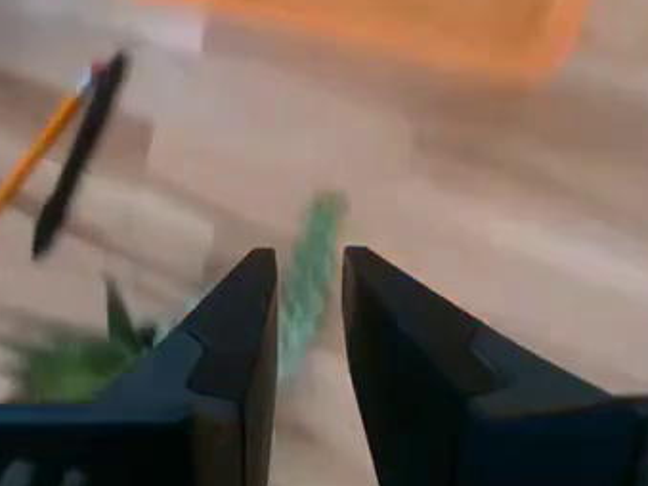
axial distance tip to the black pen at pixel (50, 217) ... 25 centimetres.
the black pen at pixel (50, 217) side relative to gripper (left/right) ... Left.
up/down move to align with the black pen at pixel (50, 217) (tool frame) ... Down: 11 centimetres.
